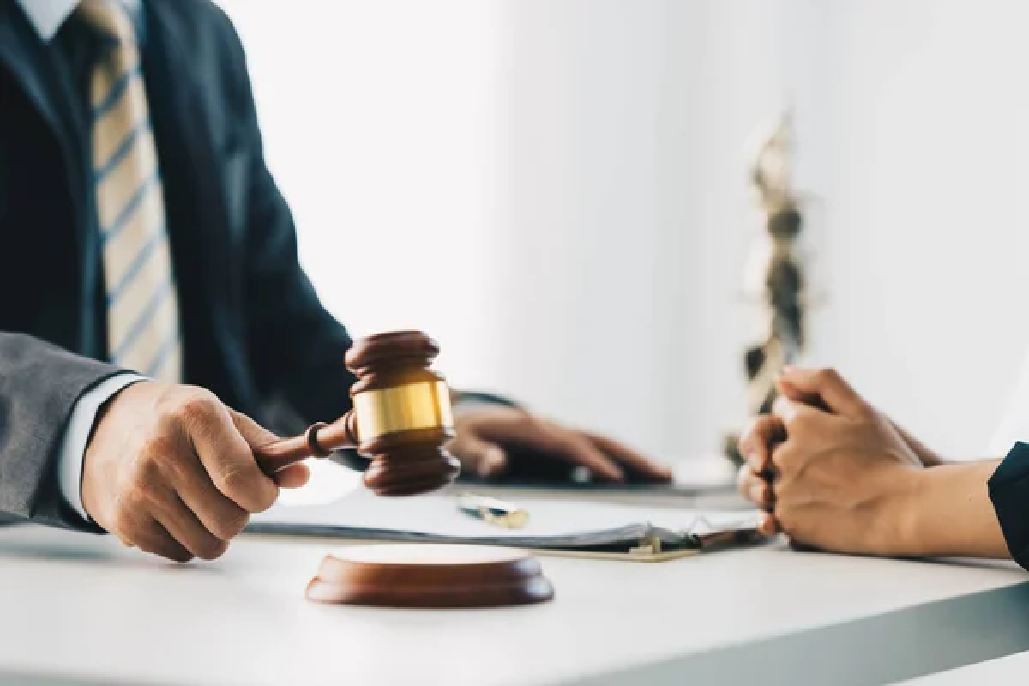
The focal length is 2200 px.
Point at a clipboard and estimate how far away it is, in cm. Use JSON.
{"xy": [535, 535], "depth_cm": 110.4}
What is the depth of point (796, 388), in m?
1.180
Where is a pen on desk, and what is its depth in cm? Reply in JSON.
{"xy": [493, 510], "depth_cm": 117.0}
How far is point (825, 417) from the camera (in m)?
1.159
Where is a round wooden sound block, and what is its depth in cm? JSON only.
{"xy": [429, 577], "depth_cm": 93.6}
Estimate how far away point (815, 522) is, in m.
1.135
